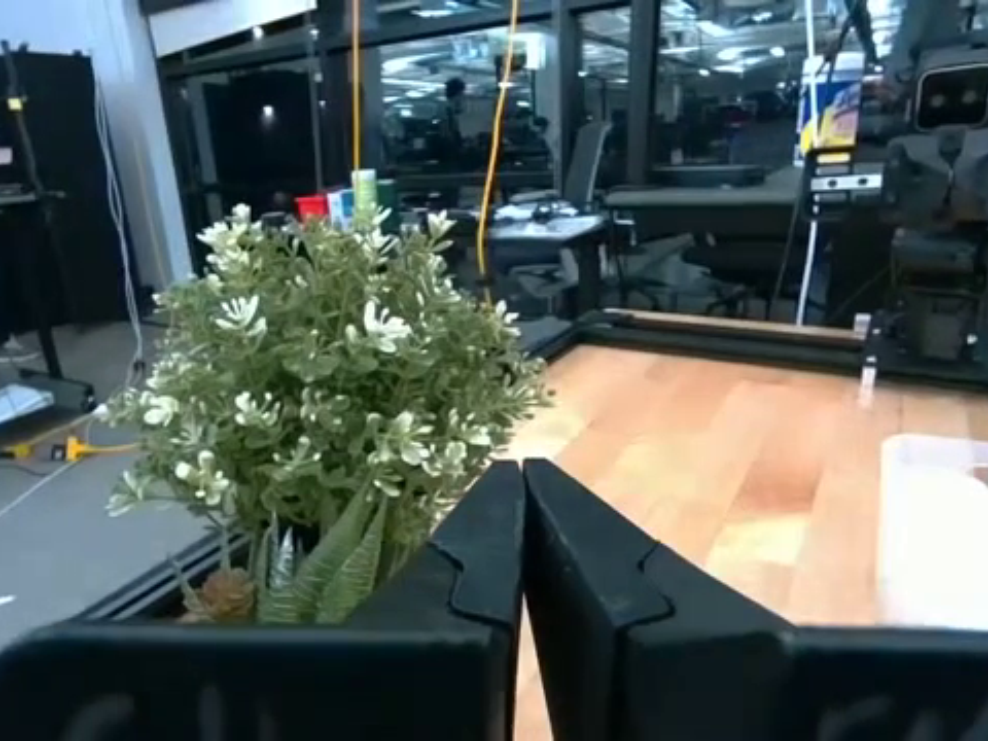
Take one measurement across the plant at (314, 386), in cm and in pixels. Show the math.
Real size: about 15.4 cm
Edge pixels: (206, 519), (448, 222)
Size in the image = sqrt((448 - 206)^2 + (519 - 222)^2) = 383 px
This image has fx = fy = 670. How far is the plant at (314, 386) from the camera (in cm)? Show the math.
Depth = focal length * real size / size in the image = 670 * 15.4 / 383 = 26.9 cm
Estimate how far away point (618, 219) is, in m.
1.163
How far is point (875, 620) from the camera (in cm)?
34.6
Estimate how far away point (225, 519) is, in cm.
25.3
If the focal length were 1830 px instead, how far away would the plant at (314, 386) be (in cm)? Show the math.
Depth = focal length * real size / size in the image = 1830 * 15.4 / 383 = 73.6 cm
